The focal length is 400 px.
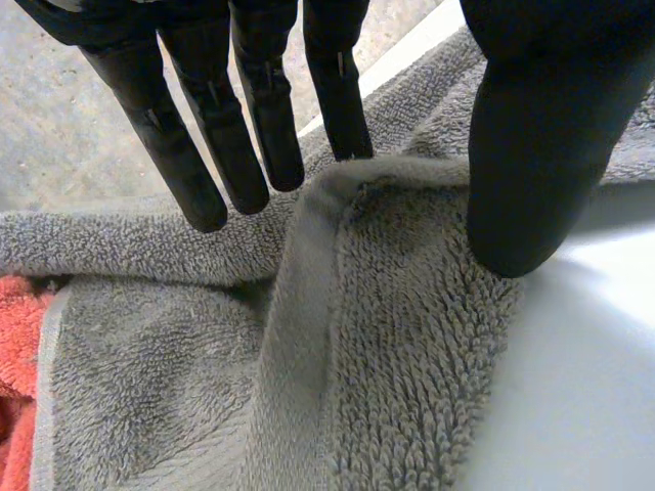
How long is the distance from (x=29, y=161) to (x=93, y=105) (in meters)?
0.090

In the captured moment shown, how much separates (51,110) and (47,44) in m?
0.064

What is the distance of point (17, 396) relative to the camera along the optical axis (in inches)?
7.08

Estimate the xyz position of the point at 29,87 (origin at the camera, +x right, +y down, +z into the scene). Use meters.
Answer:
(-0.306, -0.166, 0.408)

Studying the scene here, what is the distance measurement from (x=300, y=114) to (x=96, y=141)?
0.235 metres

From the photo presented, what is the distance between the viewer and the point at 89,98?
42.7 centimetres

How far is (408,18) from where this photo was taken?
51.0 centimetres

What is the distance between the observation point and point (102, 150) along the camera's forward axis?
1.460ft

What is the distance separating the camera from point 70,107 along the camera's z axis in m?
0.424

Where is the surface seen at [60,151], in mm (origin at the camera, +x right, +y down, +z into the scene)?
(-291, -106, 433)

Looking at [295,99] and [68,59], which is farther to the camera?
[295,99]

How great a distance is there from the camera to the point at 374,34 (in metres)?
0.502

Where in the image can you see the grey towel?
(389,358)

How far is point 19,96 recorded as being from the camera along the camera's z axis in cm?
40.7

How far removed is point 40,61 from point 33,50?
11 millimetres

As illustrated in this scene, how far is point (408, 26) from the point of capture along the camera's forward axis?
0.512 meters
